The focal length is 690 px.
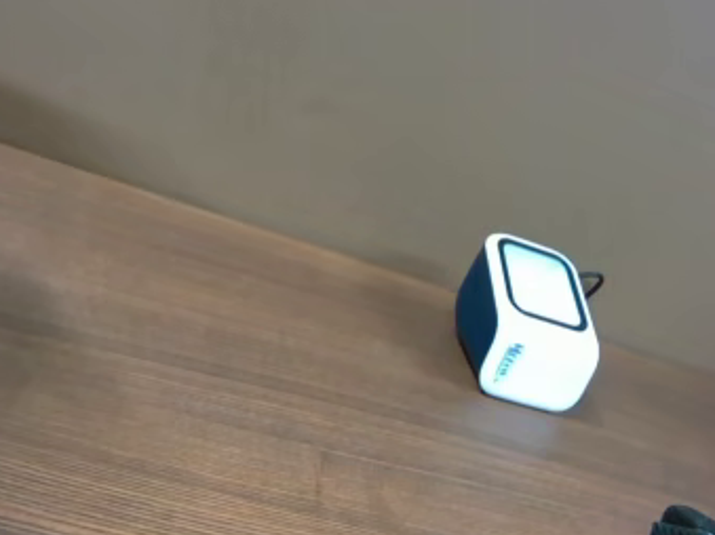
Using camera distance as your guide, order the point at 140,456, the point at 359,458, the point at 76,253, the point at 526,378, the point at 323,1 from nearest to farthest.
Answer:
the point at 140,456
the point at 359,458
the point at 76,253
the point at 526,378
the point at 323,1

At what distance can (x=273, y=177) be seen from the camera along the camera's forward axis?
614mm

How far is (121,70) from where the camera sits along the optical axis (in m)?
0.561

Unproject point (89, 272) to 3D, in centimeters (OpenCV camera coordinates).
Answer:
(-18.1, 0.4, 45.2)

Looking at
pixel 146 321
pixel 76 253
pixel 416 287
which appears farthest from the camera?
pixel 416 287

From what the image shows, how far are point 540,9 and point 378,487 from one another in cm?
40.0

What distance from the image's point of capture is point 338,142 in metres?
0.604

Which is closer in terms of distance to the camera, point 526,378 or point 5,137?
point 526,378

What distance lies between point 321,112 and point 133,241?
19.4 cm

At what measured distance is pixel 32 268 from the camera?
1.410 ft

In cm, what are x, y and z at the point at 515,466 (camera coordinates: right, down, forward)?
(10.3, 13.1, 45.0)

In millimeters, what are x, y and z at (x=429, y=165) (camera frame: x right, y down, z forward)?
(62, -90, 619)

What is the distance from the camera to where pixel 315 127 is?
1.956 feet

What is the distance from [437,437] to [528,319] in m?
0.121

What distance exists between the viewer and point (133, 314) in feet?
1.413

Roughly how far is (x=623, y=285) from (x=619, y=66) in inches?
8.50

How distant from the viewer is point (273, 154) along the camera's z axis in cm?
60.4

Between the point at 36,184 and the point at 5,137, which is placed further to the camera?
the point at 5,137

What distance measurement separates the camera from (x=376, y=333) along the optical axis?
1.757ft

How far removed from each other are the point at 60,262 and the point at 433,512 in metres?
0.288

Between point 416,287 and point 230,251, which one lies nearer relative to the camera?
point 230,251

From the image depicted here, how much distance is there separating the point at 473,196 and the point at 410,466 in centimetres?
30.2

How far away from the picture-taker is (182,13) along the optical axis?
54.4 cm
